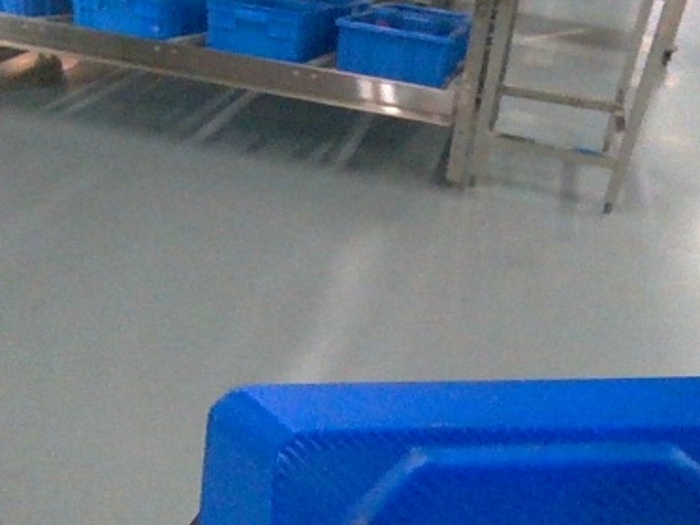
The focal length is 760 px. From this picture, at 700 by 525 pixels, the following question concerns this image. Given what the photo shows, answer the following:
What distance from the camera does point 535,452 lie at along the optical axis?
61 mm

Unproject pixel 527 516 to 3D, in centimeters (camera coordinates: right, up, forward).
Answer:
(1.4, -2.1, 5.9)

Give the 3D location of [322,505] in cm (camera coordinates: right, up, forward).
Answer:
(-0.2, -2.0, 6.2)

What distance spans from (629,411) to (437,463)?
0.062ft

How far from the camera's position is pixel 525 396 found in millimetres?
66

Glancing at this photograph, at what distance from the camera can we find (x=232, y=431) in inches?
2.55

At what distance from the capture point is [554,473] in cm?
6.0

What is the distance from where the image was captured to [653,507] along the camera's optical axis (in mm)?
60

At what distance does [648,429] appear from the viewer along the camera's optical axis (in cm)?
6.4

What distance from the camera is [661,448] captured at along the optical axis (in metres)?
0.062

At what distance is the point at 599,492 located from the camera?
0.197ft

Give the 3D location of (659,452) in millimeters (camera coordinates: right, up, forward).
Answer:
(26, -16, 61)

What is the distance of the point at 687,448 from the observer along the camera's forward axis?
0.206 feet

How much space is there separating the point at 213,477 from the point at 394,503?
1.7cm
